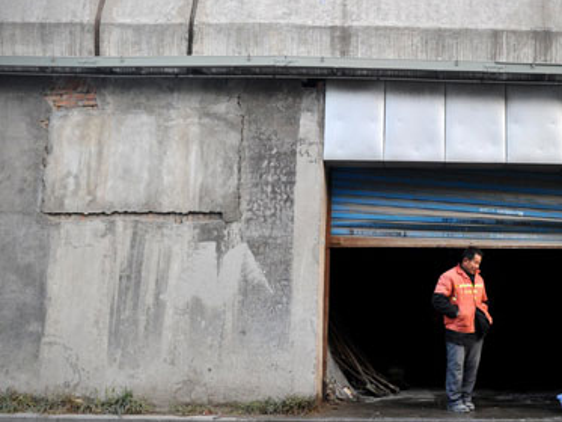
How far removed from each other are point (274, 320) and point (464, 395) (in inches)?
102

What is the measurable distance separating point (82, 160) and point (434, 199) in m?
4.75

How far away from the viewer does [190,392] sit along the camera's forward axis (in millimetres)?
9344

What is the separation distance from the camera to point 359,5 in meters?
9.90

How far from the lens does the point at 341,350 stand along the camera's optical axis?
11545 mm

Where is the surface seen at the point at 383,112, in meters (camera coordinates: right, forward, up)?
(1.34, 9.70, 1.29)

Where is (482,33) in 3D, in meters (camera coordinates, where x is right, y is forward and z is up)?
(2.63, 9.64, 2.31)

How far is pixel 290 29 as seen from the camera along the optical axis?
32.0 ft

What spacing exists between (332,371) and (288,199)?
273 centimetres

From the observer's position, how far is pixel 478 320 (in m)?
9.38

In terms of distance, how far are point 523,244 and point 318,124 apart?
10.5ft

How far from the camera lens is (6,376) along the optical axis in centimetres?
961

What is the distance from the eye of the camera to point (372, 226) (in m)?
10.1

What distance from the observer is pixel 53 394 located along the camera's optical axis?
9492 millimetres

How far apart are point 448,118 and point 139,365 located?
506 centimetres

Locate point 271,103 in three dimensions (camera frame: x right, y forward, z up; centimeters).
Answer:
(-12, 982, 141)

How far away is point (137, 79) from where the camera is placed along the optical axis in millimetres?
10012

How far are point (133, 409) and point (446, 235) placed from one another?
4.61 m
